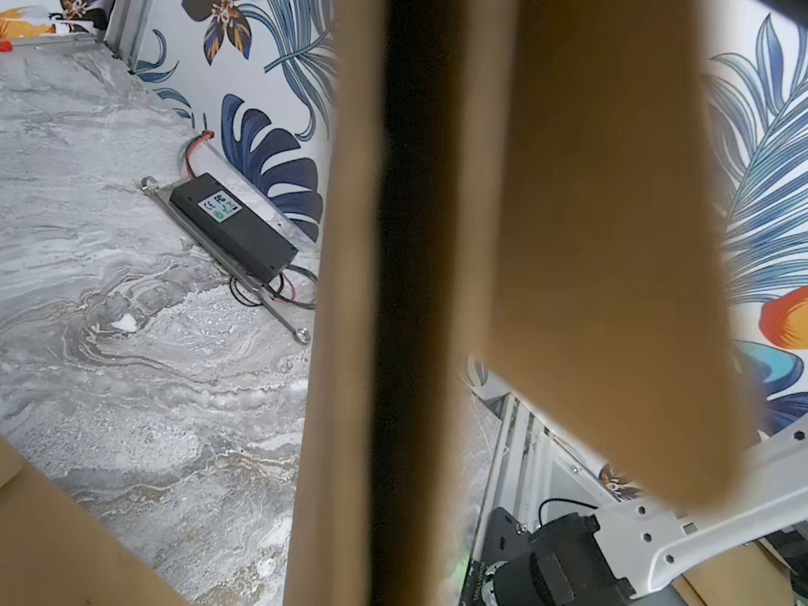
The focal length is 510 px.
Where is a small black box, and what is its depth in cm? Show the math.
Pixel: (225, 220)
Opposite edges: (184, 183), (282, 269)
Size in the image = sqrt((282 - 184)^2 + (269 - 183)^2) = 130 px
True size ≈ 13.9 cm
Depth = focal length * true size / size in the image = 510 * 13.9 / 130 = 54.5 cm
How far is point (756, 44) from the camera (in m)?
0.466
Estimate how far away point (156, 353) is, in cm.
45.8
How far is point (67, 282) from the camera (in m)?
0.445
